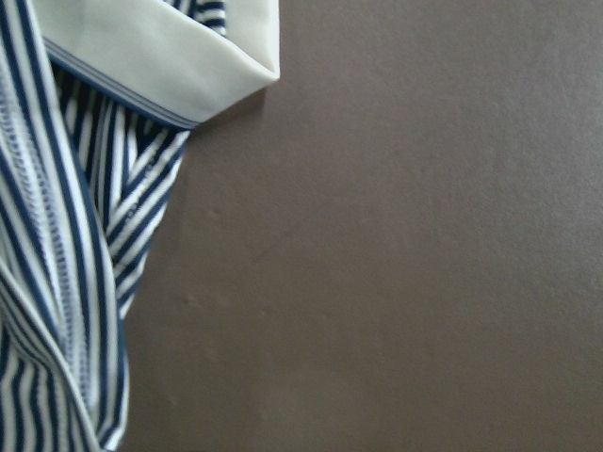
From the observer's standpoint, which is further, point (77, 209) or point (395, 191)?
point (395, 191)

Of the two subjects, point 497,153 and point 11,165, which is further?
point 497,153

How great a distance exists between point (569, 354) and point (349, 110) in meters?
0.152

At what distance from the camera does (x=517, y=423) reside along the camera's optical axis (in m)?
0.198

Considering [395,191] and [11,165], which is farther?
[395,191]

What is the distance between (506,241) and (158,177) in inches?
6.00

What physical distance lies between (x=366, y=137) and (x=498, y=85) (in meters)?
0.067

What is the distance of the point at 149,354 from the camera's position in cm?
17.1

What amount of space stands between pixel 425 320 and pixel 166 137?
0.132 metres

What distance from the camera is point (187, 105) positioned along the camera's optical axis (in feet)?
0.529

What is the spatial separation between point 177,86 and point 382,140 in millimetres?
86

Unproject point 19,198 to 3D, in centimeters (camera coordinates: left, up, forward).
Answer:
(10.1, 0.9, 15.4)

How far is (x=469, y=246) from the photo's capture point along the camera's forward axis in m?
0.194

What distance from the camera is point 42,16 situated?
0.508 ft

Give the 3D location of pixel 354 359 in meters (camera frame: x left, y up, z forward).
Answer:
(-0.022, -0.057, 0.185)

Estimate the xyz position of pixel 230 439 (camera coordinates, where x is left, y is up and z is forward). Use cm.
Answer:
(2.9, -8.7, 17.7)

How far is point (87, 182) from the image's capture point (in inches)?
6.42

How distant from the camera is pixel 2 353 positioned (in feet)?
0.517

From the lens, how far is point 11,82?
15.3 centimetres

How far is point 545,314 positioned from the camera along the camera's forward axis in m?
0.200
